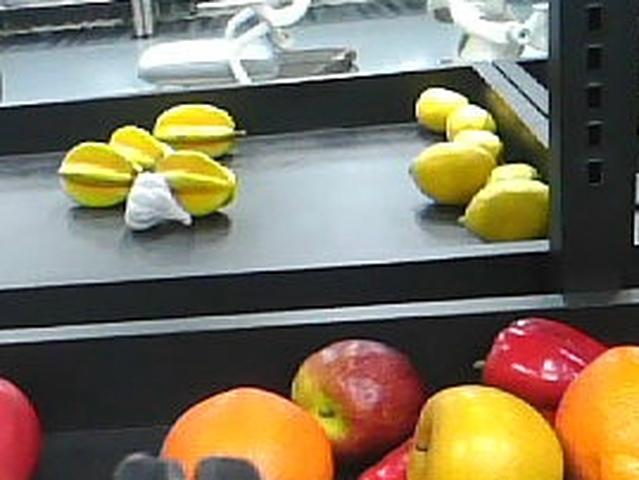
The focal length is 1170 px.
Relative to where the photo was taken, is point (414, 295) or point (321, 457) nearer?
point (321, 457)

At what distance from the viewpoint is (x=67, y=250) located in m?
1.173

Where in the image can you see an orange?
(248, 443)

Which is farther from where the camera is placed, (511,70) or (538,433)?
(511,70)

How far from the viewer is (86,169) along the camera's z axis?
1.290 meters

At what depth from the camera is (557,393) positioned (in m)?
0.717

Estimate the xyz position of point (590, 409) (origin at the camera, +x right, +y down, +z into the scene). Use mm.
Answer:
(142, 90, 646)

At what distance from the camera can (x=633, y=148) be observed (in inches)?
31.56

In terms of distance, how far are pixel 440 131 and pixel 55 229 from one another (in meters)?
0.522

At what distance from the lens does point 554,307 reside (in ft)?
2.586

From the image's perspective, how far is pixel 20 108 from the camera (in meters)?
1.536

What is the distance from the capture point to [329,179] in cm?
135.8

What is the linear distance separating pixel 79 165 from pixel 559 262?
0.639 meters

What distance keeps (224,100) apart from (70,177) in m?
0.308

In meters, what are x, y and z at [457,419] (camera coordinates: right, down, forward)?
(0.072, 0.094, 0.630)

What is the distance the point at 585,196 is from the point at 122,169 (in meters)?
0.629

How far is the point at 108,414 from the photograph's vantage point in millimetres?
795

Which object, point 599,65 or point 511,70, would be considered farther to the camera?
point 511,70
